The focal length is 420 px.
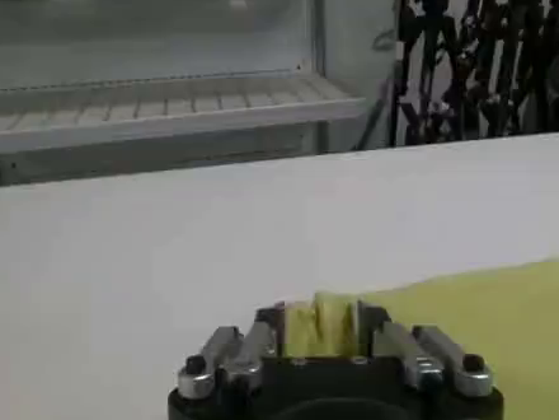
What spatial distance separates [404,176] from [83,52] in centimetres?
99.9

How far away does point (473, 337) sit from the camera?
0.22 meters

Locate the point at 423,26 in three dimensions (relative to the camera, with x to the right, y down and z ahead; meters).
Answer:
(0.364, -0.462, 1.045)

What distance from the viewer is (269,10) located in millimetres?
1145

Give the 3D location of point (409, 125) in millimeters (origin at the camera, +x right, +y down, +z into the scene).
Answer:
(357, -231, 1136)

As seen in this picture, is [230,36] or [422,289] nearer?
[422,289]

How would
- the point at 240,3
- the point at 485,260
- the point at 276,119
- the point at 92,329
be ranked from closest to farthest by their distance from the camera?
the point at 92,329 < the point at 485,260 < the point at 276,119 < the point at 240,3

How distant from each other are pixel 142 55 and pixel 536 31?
3.699 feet

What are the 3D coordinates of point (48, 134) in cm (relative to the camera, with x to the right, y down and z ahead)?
(-43.5, -14.3, 80.8)

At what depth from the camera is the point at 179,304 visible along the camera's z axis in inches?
9.94

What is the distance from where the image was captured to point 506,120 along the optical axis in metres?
1.17

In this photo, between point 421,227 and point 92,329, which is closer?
point 92,329

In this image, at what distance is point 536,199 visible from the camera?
0.35 metres

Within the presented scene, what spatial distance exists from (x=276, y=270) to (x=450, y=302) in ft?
0.36

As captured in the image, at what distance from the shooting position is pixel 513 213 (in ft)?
1.09

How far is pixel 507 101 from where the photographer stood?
3.804 ft

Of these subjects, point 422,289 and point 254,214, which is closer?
point 422,289

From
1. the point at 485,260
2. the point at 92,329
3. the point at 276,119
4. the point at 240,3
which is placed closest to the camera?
the point at 92,329

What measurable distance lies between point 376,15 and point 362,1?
5.0 cm

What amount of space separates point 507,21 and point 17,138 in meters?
1.21

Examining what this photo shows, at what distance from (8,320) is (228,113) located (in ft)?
2.19

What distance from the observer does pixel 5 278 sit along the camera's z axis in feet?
0.93

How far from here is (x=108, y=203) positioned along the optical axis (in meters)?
0.37
